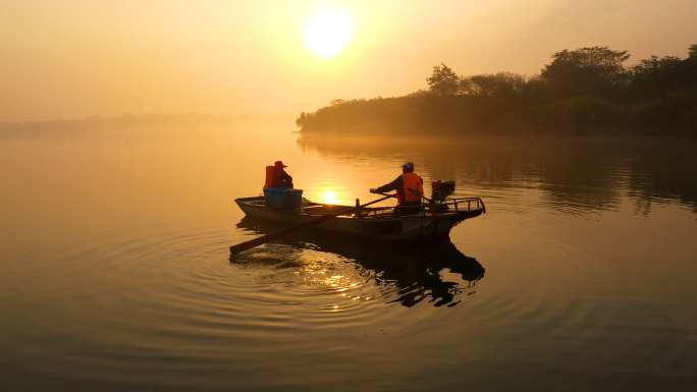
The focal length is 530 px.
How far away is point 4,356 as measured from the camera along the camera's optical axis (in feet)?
24.5

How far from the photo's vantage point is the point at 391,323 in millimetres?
8289

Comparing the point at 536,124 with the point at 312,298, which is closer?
the point at 312,298

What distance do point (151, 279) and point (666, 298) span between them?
9.69m

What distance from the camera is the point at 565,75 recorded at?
248 ft

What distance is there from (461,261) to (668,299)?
4.17 m

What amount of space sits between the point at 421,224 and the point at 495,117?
216 ft

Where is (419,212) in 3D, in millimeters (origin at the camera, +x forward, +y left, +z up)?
(13375, -1798, -414)

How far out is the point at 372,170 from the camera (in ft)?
111

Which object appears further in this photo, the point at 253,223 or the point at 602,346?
the point at 253,223

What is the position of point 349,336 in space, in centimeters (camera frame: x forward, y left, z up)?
(780, -1, -208)

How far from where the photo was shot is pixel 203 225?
1620cm

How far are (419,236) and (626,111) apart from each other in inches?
2336

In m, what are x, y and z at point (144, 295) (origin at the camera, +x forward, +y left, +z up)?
(9.83, 3.81, -1.86)

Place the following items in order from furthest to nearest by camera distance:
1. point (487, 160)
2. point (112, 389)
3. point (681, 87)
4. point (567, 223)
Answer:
point (681, 87), point (487, 160), point (567, 223), point (112, 389)

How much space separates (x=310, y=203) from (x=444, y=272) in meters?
6.71

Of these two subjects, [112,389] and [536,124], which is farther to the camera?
[536,124]

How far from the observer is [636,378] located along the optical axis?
646 cm

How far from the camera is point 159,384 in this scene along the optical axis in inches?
257

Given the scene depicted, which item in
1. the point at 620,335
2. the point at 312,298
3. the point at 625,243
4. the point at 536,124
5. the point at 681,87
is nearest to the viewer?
the point at 620,335

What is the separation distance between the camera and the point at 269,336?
309 inches

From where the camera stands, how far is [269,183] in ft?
54.9

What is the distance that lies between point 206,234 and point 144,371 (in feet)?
26.9
